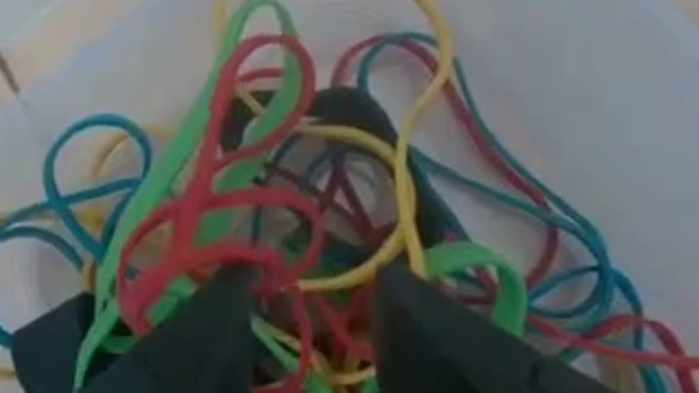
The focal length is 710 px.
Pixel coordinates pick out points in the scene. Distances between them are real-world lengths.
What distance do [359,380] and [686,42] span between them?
114 millimetres

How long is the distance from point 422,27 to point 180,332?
0.409ft

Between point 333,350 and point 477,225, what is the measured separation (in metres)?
0.052

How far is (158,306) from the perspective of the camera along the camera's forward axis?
138 mm

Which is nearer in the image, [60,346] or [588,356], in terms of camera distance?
[60,346]

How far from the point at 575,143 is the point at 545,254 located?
1.11 inches

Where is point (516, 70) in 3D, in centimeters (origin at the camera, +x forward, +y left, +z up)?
(18.1, -4.0, 3.1)

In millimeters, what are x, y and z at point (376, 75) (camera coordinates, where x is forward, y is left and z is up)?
(180, -6, 30)

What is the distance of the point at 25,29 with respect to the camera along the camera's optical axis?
0.600 feet

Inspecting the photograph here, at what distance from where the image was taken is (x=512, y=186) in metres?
0.178

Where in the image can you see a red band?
(212,260)

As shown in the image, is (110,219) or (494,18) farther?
(494,18)

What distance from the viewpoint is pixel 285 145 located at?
15.7 centimetres

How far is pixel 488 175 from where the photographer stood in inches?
7.02

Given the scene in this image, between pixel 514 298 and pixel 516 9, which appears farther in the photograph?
pixel 516 9

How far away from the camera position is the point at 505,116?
0.181m

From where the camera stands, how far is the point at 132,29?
7.20 inches

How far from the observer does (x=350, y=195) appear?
159 mm
